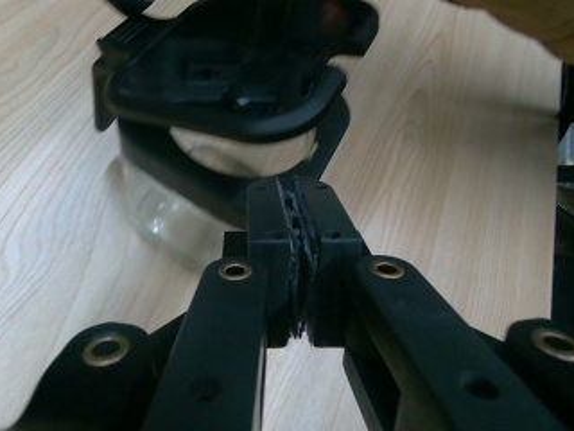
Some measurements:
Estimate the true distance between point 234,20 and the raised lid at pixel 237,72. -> 2.7 cm
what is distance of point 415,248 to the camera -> 24.0 cm
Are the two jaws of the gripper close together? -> Yes, the jaws are pressed together or nearly so.
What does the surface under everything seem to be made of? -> It looks like pale wood or a wood-grain laminate.
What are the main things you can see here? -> A black gripper, a clear container with a black top, and a tabletop.
